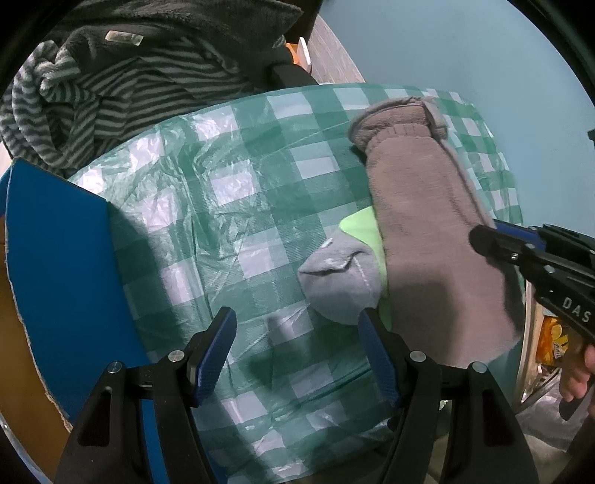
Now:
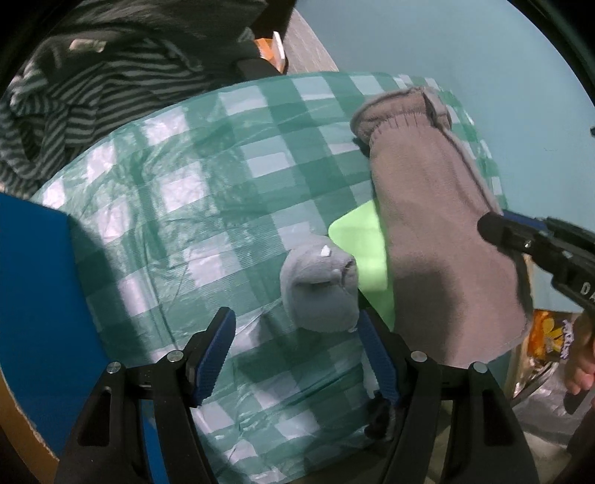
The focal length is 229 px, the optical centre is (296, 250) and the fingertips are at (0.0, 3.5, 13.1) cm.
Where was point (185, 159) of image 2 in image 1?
[236, 156]
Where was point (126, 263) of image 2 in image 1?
[173, 252]
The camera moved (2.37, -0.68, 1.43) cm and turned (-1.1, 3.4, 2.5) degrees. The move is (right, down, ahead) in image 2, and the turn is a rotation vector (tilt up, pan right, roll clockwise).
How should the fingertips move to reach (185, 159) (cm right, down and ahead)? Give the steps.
Match in image 1: (236, 156)
Lens distortion: too large to triangulate
Depth by eye ≈ 15.0 cm
Right of the camera ≈ -8.5 cm
Down from the camera ≈ -7.0 cm
From the fingertips = (right, down, depth) − fingertips = (-8.5, -7.0, 15.0) − (0.0, 3.5, 13.1) = (-8.5, -10.5, 1.9) cm
Is that point where the fingertips would close? no
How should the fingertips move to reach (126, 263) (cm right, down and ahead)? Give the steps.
Match in image 1: (173, 252)
Lens distortion: too large to triangulate
Depth by eye ≈ 13.7 cm
Right of the camera ≈ -12.7 cm
Down from the camera ≈ 0.9 cm
From the fingertips = (right, down, depth) − fingertips = (-12.7, 0.9, 13.7) − (0.0, 3.5, 13.1) = (-12.7, -2.6, 0.6) cm
Is that point where the fingertips would close? no
